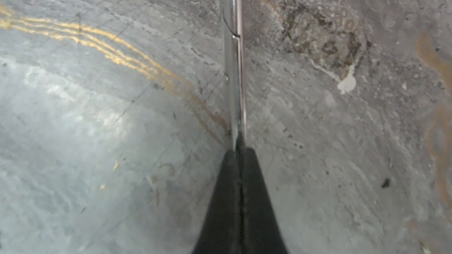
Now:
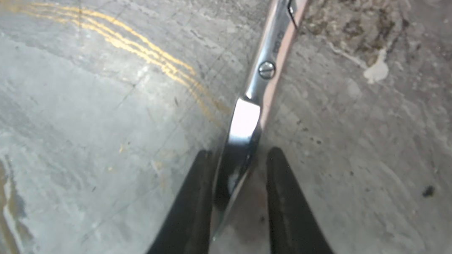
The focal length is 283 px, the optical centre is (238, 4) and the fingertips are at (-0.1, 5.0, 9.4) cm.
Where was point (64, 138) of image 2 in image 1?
[53, 159]
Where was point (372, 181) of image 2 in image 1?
[343, 177]
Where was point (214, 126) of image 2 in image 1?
[209, 137]
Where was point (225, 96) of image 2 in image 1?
[221, 108]
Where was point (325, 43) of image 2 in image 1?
[307, 60]
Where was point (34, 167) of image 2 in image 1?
[15, 192]
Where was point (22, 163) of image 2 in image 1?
[1, 189]
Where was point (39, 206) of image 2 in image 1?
[18, 234]
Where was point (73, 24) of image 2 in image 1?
[71, 40]
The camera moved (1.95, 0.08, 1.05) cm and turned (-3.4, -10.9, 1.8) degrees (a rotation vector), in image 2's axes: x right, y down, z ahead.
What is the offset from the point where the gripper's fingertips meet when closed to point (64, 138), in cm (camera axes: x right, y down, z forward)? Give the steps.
In image 1: (53, 159)
Lens distortion: small
Without the rotation = (53, 159) rotated by (3.4, 10.9, -1.8) degrees = (130, 129)
Disparity in x = 130 - 64 = 66 px
Pixels from centre = 130 - 238 = -108 px
Depth = (focal length · move right - pixels from centre · move ahead) / disparity = (283 · 1.95 - (-108) · 1.05) / 66 = (551.85 - (-113.4)) / 66 = 665.25 / 66 = 10.1 cm
Right of the camera ≈ -6.2 cm
Down from the camera ≈ 4.5 cm
From the fingertips = (right, down, depth) - fingertips = (-6.2, 4.5, 10.1) - (-0.1, 5.0, 9.4) = (-6.1, -0.5, 0.7) cm
Between the fingers? no
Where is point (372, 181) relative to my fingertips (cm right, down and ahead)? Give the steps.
In image 1: (343, 177)
Lens distortion: small
Without the rotation = (343, 177) rotated by (3.4, 10.9, -1.8) degrees = (410, 165)
Disparity in x = 410 - 372 = 38 px
Pixels from centre = 410 - 238 = 172 px
Depth = (focal length · move right - pixels from centre · move ahead) / disparity = (283 · 1.95 - 172 · 1.05) / 38 = (551.85 - 180.6) / 38 = 371.25 / 38 = 9.8 cm
Right of the camera ≈ 4.7 cm
Down from the camera ≈ 5.8 cm
From the fingertips = (right, down, depth) - fingertips = (4.7, 5.8, 9.8) - (-0.1, 5.0, 9.4) = (4.8, 0.8, 0.4) cm
Between the fingers? maybe
